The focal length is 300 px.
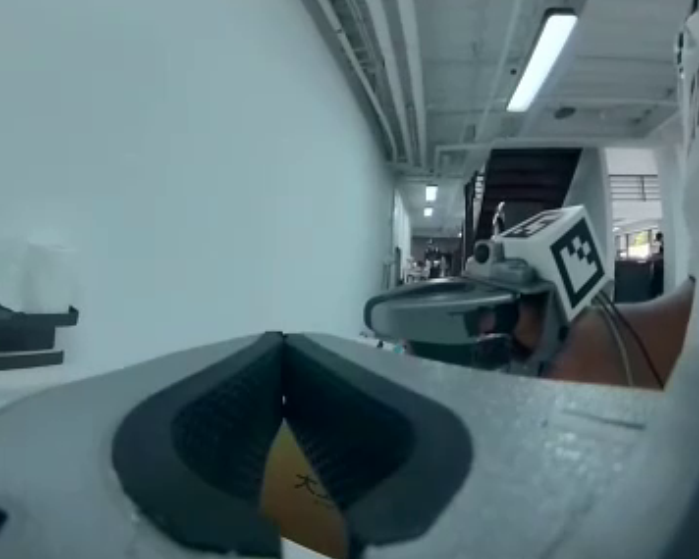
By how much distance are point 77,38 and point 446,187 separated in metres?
4.698

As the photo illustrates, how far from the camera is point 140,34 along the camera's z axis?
14.26 inches

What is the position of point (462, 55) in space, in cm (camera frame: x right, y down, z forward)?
(102.6, -172.8, 195.9)

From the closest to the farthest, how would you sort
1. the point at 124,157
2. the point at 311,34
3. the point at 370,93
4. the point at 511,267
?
the point at 511,267 → the point at 124,157 → the point at 311,34 → the point at 370,93

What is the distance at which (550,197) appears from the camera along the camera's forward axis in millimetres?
3768

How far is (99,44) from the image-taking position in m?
0.292

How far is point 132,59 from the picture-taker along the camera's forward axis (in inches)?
14.56

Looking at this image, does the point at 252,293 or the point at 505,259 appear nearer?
the point at 505,259

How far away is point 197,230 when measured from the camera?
67.9 cm

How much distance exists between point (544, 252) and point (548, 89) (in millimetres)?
3039

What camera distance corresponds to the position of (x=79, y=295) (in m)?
0.404

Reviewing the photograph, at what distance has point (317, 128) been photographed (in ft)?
4.490

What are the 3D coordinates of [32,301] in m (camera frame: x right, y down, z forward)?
(-0.484, 0.075, 0.317)

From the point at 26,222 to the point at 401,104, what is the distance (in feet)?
8.276

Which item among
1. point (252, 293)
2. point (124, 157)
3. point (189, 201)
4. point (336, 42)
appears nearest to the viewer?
point (124, 157)

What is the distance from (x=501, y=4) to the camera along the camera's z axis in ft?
4.508

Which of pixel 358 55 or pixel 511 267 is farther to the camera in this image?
pixel 358 55

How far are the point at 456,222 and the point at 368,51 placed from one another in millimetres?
3803

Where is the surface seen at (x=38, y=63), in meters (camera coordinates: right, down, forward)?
(-0.474, -0.302, 0.211)

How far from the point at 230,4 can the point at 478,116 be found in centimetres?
310.4

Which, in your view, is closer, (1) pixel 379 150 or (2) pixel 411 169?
(1) pixel 379 150

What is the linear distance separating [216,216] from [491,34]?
7.764 ft

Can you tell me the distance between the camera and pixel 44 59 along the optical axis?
21.6 centimetres
